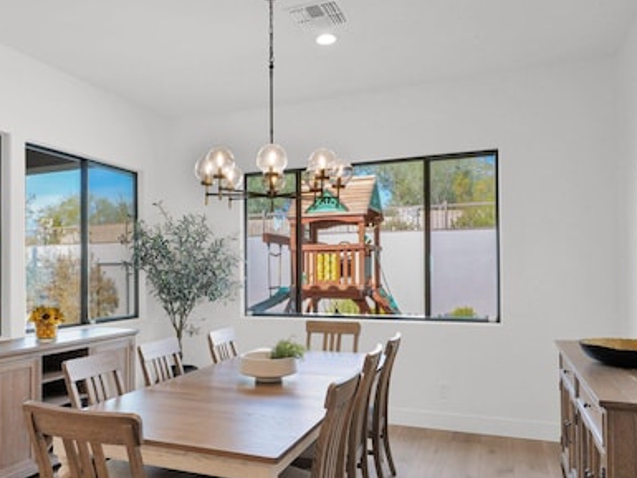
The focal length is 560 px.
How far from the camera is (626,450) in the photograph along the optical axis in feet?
7.22

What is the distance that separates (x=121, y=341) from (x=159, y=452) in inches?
97.4

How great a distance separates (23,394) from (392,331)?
3118mm

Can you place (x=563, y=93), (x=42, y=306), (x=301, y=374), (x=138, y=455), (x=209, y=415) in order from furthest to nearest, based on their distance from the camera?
(x=563, y=93)
(x=42, y=306)
(x=301, y=374)
(x=209, y=415)
(x=138, y=455)

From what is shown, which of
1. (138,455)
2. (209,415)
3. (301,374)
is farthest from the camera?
(301,374)

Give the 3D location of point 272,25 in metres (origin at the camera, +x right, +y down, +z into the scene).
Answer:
(-0.32, -1.42, 3.80)

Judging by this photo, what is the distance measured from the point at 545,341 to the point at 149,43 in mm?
3869

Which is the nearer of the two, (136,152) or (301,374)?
(301,374)

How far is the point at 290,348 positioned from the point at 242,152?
9.90ft

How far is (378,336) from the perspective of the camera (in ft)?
17.0

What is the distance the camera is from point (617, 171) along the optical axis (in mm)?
4650

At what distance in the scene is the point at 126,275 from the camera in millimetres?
5385

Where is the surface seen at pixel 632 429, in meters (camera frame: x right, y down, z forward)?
(1.14, 0.71, 2.20)

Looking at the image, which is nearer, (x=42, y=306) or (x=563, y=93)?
(x=42, y=306)

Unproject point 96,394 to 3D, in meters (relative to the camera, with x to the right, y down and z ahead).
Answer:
(-1.11, 0.78, 2.66)

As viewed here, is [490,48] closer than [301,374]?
No

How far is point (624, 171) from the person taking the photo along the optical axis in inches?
177

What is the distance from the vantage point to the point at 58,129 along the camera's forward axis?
4434 mm

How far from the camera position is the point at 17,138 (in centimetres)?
402

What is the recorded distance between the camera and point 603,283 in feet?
15.4

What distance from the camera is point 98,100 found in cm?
494

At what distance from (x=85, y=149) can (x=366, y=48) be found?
2.50 meters

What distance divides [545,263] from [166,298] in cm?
334
